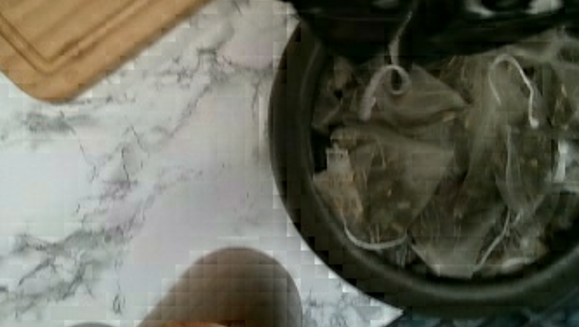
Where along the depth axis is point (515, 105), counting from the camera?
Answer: 8.5 in
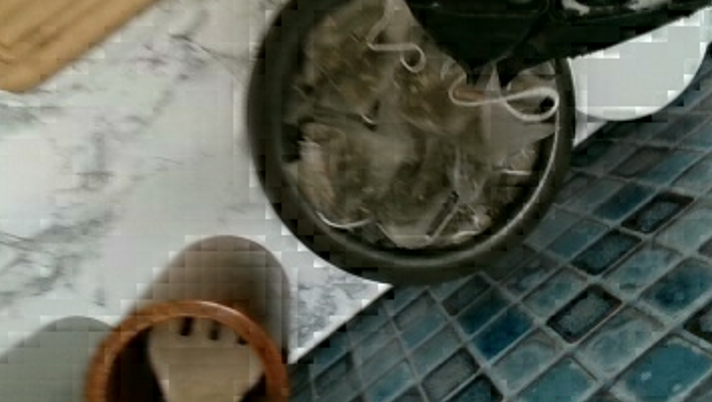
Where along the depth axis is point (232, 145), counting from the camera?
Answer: 16.4 in
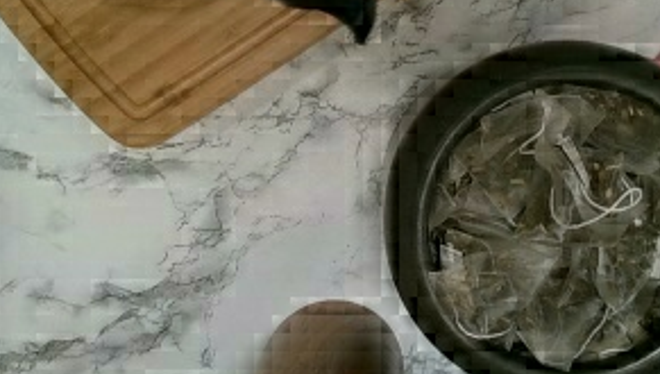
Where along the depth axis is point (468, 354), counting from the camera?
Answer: 11.9 in
